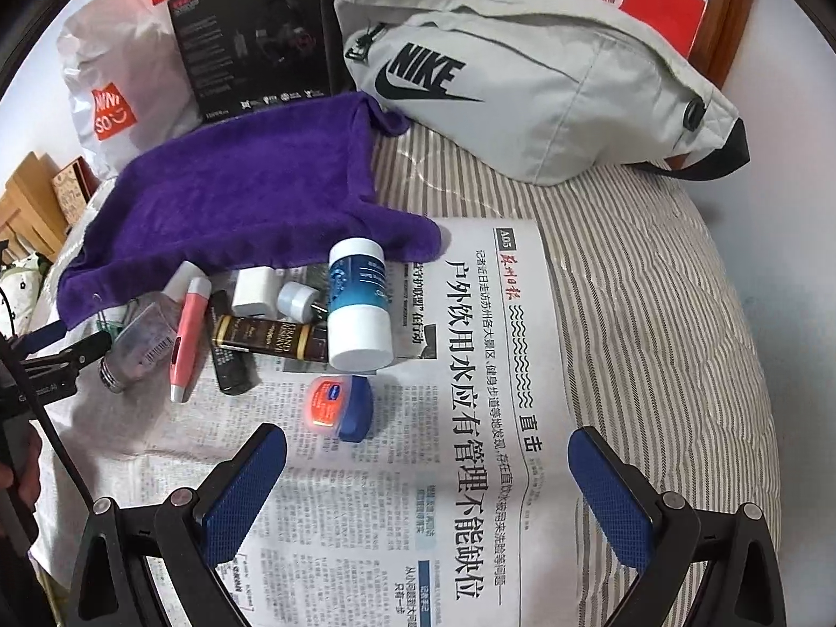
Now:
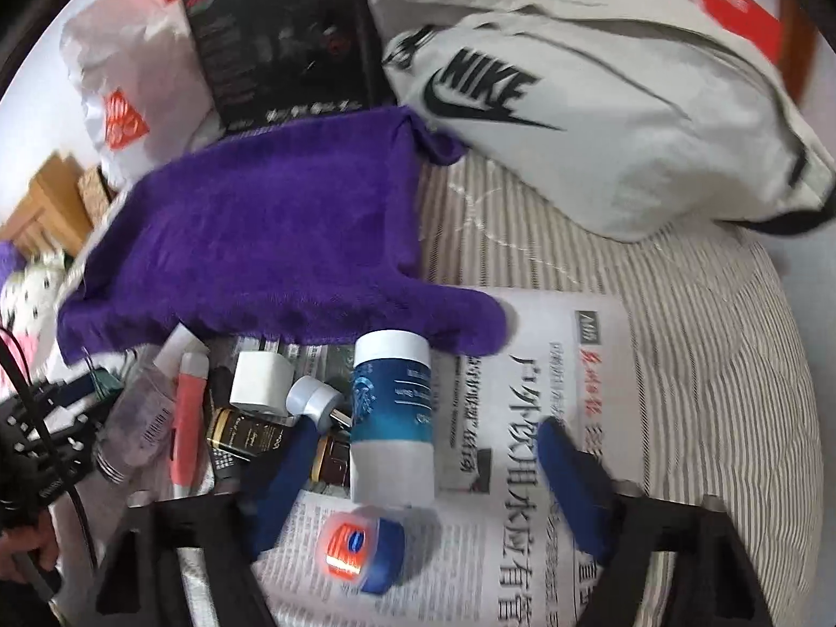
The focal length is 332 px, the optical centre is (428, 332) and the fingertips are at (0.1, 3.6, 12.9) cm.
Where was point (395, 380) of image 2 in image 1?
[360, 267]
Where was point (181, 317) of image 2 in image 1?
[188, 252]
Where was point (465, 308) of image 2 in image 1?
[410, 224]
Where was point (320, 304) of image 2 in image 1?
[303, 226]
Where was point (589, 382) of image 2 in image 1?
[508, 276]
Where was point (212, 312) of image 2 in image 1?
[216, 245]
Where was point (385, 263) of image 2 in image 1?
[350, 197]
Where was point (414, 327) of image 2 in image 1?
[373, 238]
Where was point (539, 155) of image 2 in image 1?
[468, 122]
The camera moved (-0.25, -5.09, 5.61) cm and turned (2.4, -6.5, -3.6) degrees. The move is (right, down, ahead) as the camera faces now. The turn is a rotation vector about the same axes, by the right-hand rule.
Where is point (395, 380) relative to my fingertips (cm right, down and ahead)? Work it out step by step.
Same point in image 1: (360, 267)
Lens distortion: small
Corrected for the turn = (360, 267) rotated by (-2.4, 6.5, 3.6) degrees = (403, 279)
Parallax in y = 279 - 380 = -101 px
Pixels from centre = 279 - 332 = -53 px
Depth = (focal length · move down - pixels from centre · move ahead) / parallax = (332 · (-5.09) - (-53) · 5.61) / (-101) = (-1689.88 - (-297.33)) / (-101) = -1392.55 / (-101) = 13.8 cm
Right of the camera = (x - centre x) · depth / focal length = (395 - 428) · 13.8 / 332 = -1.4 cm
Down from the camera = (y - centre y) · depth / focal length = (380 - 332) · 13.8 / 332 = 2.0 cm
Offset = (right, down, depth) - fingertips = (-1.4, 2.0, 13.8) - (0.1, 3.6, 12.9) = (-1.5, -1.6, 0.9) cm
Would the fingertips close on that exact spot? maybe
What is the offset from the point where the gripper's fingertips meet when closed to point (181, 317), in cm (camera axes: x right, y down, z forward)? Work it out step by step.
Same point in image 1: (188, 252)
Lens distortion: too large to triangulate
Depth by eye ≈ 16.0 cm
Right of the camera ≈ -14.9 cm
Down from the camera ≈ -0.9 cm
Offset = (right, down, depth) - fingertips = (-14.9, -0.9, 16.0) - (0.1, 3.6, 12.9) = (-15.0, -4.5, 3.1) cm
Would the fingertips close on that exact spot? no
